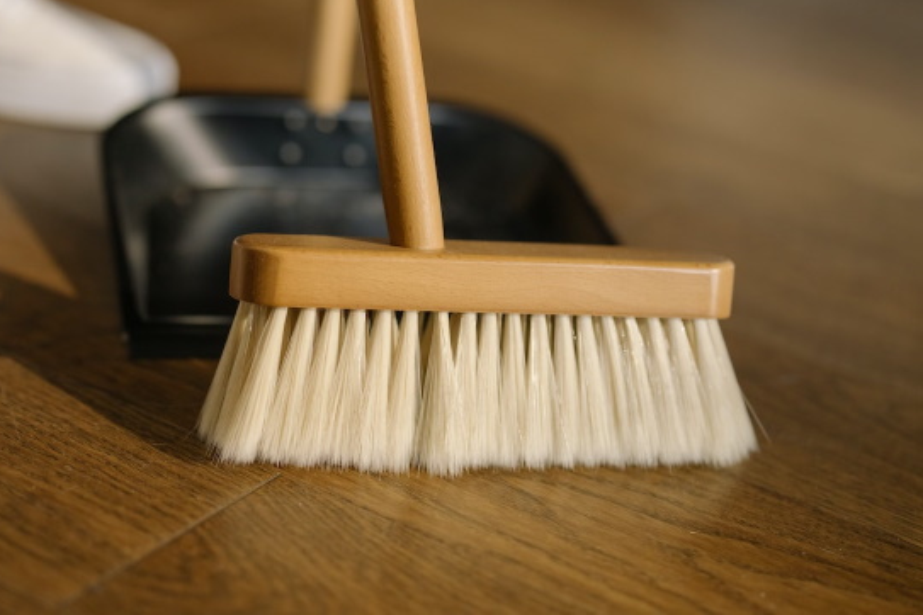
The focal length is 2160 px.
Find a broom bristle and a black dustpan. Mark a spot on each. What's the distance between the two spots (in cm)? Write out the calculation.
Broom bristle: pixel (475, 391), depth ≈ 108.3 cm
Black dustpan: pixel (301, 180), depth ≈ 144.3 cm
Gap across the image ≈ 14.0 cm
Depth gap = 144.3 - 108.3 = 36.0 cm
Straight-line distance = √(gap across the image² + depth gap²) = √(14.0² + 36.0²) = 38.6 cm
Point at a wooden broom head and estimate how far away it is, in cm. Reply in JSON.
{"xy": [478, 279], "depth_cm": 107.2}
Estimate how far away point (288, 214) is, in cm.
140.6
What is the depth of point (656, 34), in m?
1.866
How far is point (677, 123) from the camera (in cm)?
164.2
